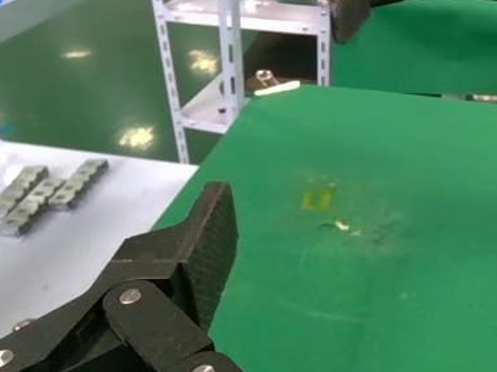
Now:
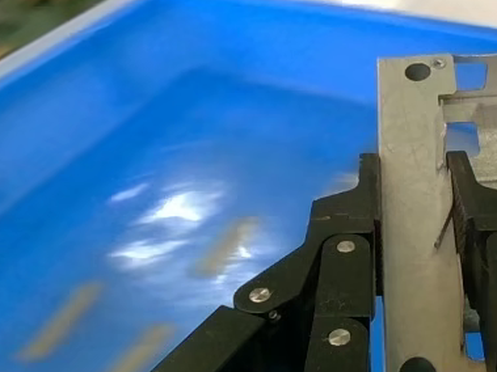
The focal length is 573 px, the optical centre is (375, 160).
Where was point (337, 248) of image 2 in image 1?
on the gripper
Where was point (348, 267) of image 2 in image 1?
on the gripper
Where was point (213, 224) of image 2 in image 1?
out of view
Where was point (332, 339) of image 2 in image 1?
on the gripper
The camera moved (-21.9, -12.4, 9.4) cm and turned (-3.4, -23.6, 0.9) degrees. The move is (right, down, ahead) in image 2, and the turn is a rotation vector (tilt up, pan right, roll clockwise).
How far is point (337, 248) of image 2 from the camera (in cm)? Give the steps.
Match in image 1: it moves with the camera, so can't triangulate
Depth by eye ≈ 12.3 cm
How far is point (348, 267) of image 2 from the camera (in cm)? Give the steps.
Match in image 1: it moves with the camera, so can't triangulate
Depth by eye ≈ 11.7 cm
